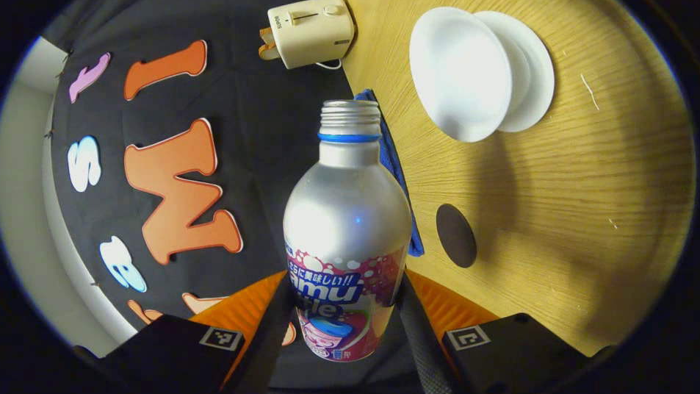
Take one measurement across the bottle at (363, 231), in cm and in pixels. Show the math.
Actual span ≈ 5.7 cm
Edges: (283, 231), (410, 231)
Span in the image = 410 - 283 = 127 px
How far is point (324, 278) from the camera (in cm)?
9.3
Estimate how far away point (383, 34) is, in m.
0.273
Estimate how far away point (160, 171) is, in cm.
45.6
